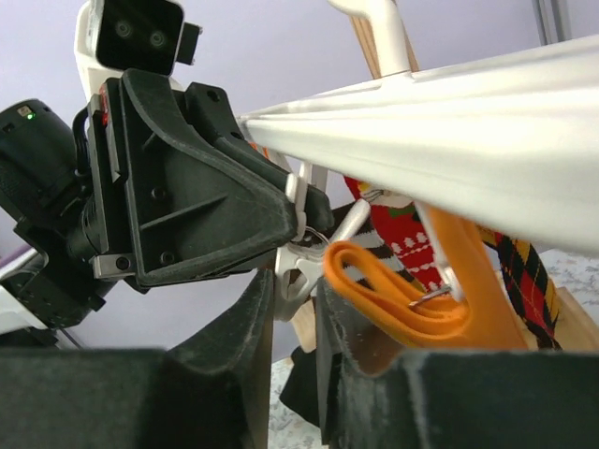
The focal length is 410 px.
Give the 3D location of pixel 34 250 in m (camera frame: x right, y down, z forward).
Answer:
(-0.196, 0.019, 0.295)

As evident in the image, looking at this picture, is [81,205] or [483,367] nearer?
[483,367]

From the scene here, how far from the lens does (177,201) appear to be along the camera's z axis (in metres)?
0.182

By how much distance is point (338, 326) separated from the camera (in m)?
0.091

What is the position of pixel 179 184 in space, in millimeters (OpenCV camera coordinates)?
(-53, -18, 180)

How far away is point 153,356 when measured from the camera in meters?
0.037

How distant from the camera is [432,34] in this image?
0.576 meters

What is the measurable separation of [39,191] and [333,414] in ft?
0.769

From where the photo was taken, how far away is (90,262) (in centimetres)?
27.6

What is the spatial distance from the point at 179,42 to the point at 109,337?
742 millimetres

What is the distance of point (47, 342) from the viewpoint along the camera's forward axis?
16.12 inches

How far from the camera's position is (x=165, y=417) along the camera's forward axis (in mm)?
39

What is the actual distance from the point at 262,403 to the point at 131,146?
0.445 ft

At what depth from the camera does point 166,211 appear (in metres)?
0.184

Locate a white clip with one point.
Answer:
[297, 273]

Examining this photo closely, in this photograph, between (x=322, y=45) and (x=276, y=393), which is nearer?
(x=322, y=45)

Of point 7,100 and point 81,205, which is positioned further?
point 7,100

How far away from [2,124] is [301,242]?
0.197 m
